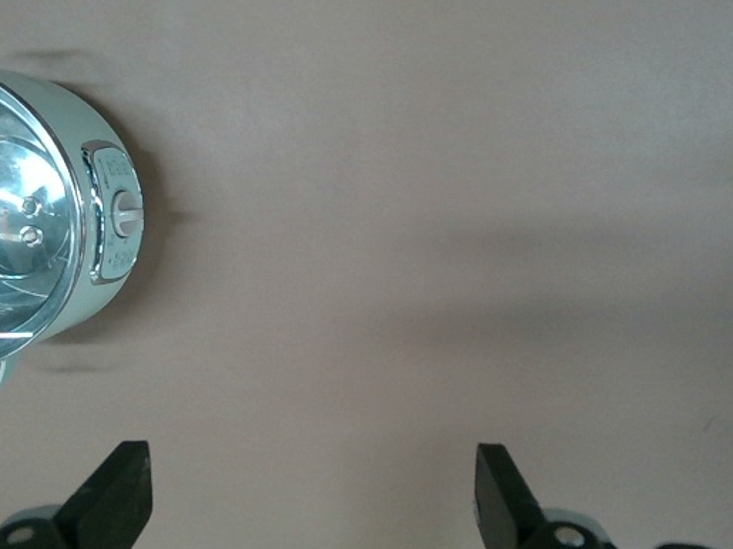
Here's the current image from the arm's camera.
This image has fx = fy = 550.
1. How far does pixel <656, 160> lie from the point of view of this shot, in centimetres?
Its depth is about 54 cm.
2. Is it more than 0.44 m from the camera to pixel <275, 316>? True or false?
true
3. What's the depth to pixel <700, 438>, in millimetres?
It's roughly 599 mm from the lens.
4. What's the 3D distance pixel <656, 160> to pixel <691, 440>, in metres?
It comes to 0.30 m.
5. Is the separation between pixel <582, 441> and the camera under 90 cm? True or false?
true
